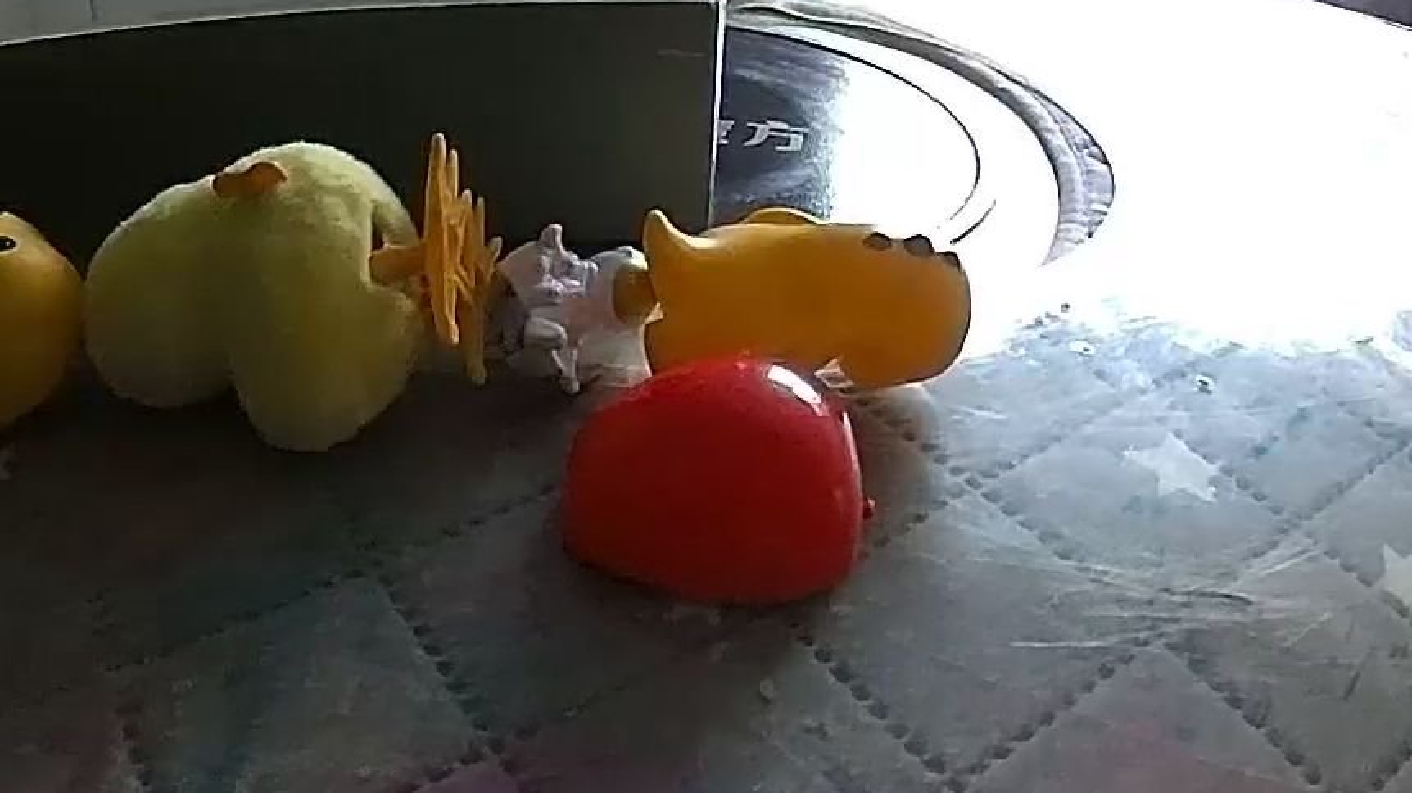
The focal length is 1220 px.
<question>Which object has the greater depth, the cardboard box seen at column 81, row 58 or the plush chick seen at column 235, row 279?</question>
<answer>the cardboard box</answer>
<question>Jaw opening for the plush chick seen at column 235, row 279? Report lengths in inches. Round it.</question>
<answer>2 inches</answer>
